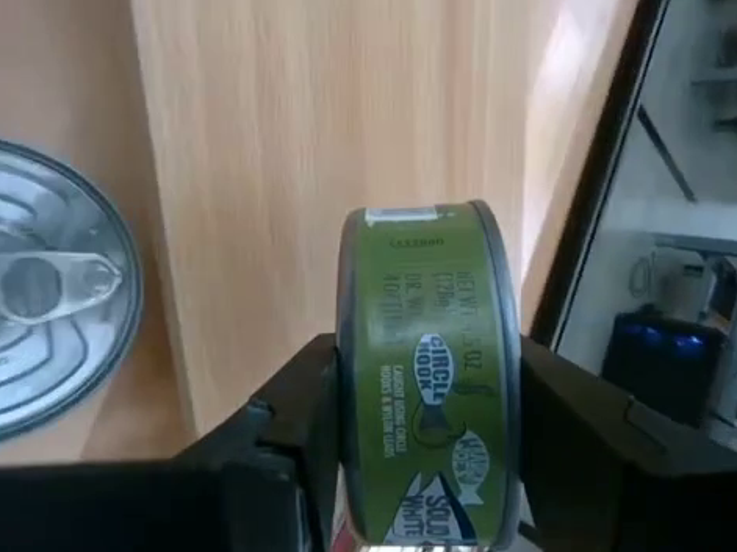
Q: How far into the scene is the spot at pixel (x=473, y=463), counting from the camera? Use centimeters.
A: 8.7 centimeters
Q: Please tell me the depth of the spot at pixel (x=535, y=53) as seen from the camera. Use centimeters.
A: 34.8 centimeters
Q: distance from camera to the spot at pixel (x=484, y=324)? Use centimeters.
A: 8.8 centimeters
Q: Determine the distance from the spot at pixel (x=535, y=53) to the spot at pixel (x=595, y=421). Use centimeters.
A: 33.9 centimeters
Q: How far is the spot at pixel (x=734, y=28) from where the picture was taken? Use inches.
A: 119.4 inches
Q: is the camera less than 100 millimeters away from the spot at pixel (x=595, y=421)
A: yes
